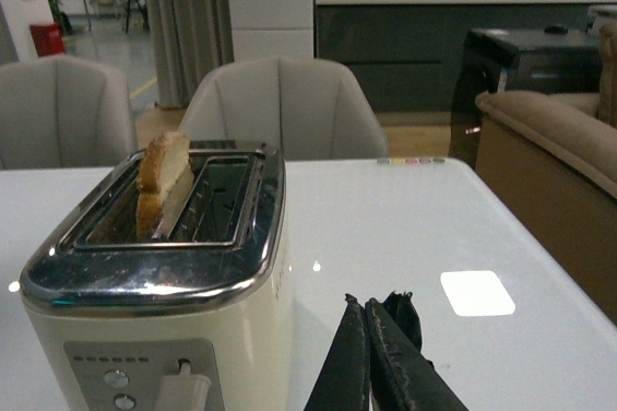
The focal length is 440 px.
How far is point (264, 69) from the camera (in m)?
1.009
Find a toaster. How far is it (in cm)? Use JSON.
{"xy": [156, 324], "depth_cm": 22.7}
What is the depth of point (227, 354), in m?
0.245
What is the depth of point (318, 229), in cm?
63.9
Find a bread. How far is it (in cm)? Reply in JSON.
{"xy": [163, 181], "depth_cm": 31.6}
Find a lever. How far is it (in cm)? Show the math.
Location: (182, 398)
Opposite edges: (158, 390), (206, 402)
Apparent size = √((206 − 158)² + (402 − 390)²) = 49 px
Physical size ≈ 2.7 cm
Depth = focal length × physical size ÷ apparent size = 440 × 2.7 ÷ 49 = 24.2 cm
